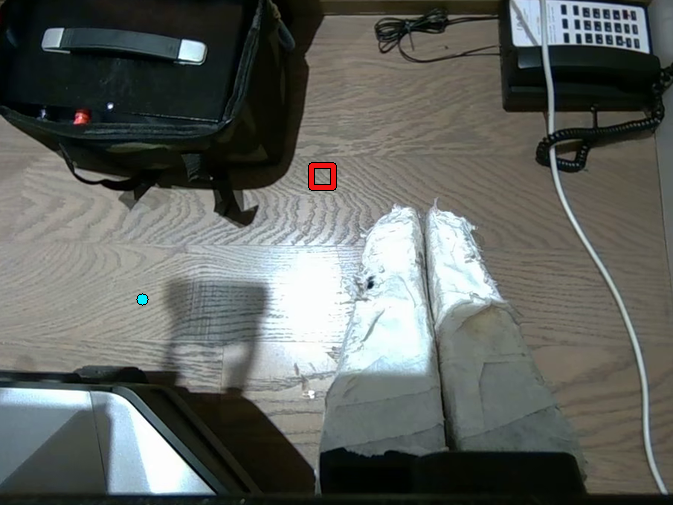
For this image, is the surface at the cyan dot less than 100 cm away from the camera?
yes
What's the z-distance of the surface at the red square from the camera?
70.5 cm
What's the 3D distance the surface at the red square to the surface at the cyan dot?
30.3 cm
